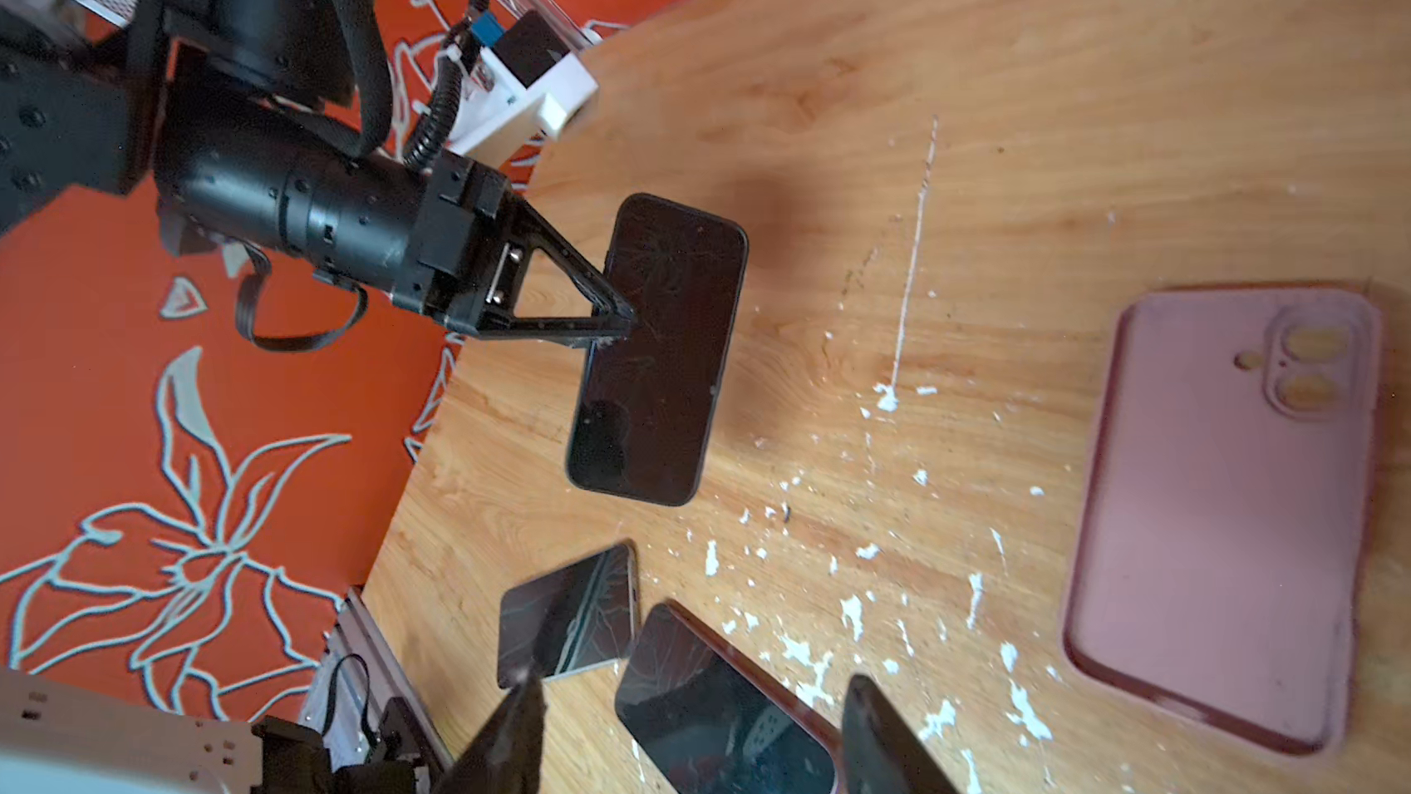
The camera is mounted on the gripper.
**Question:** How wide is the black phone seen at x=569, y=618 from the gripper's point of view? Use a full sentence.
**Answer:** In reality, the black phone seen at x=569, y=618 is 2.9 in wide.

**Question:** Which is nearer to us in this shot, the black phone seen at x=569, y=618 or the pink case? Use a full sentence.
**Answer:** Of the black phone seen at x=569, y=618 and the pink case, the camera is closer to the pink case.

